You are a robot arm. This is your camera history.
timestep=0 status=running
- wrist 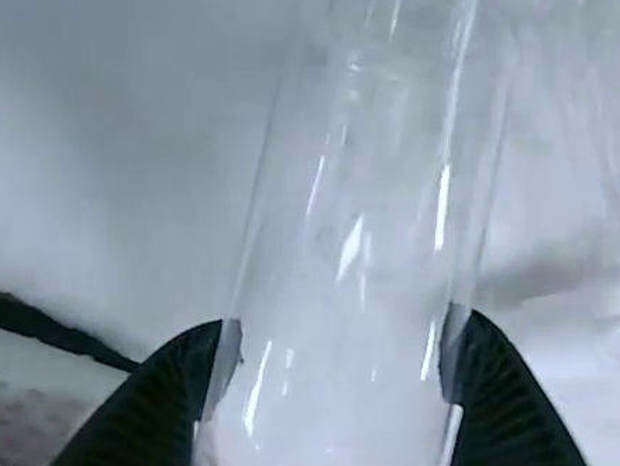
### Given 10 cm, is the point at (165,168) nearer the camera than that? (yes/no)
No.

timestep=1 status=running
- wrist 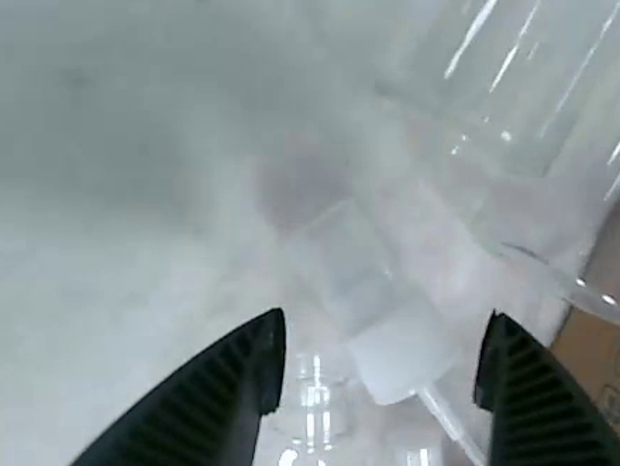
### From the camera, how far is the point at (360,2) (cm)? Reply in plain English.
Looking through the camera, the point at (360,2) is about 15.7 cm away.

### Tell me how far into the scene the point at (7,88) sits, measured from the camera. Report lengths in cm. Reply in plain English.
The point at (7,88) lies at roughly 14.2 cm from the camera.

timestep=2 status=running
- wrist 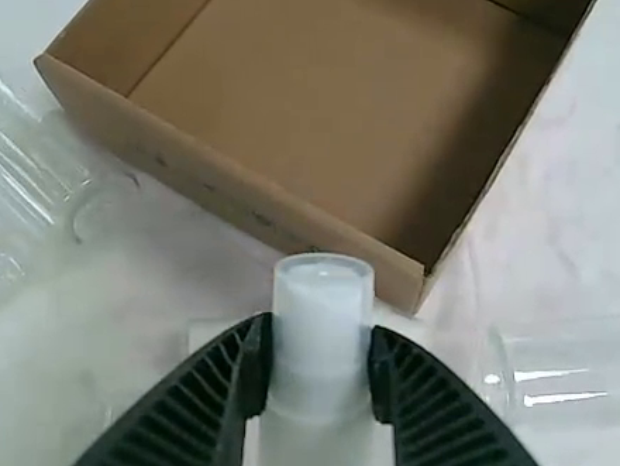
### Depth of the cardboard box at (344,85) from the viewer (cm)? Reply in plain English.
The range from the camera to the cardboard box at (344,85) is 30.2 cm.

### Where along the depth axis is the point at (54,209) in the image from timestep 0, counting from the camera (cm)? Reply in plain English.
Along the camera's viewing axis, the point at (54,209) in the image from timestep 0 is 20.6 cm out.

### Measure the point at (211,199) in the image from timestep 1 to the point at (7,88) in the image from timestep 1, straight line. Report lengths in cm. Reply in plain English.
The real-world distance between the point at (211,199) in the image from timestep 1 and the point at (7,88) in the image from timestep 1 is approximately 4.9 cm.

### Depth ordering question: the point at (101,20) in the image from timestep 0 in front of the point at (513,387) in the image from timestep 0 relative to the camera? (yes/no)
No.

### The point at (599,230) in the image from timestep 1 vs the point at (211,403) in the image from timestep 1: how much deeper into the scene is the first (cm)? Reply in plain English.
The difference in camera distance, the point at (599,230) in the image from timestep 1 minus the point at (211,403) in the image from timestep 1, is 7.9 cm.

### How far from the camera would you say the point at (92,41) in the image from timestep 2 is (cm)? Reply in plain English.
The depth of the point at (92,41) in the image from timestep 2 is 27.0 cm.

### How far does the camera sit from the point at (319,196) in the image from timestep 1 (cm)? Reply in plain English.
The point at (319,196) in the image from timestep 1 appears at a camera distance of 16.3 cm.

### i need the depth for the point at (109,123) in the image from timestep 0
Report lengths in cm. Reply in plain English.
The photo places the point at (109,123) in the image from timestep 0 at a depth of 19.3 cm.

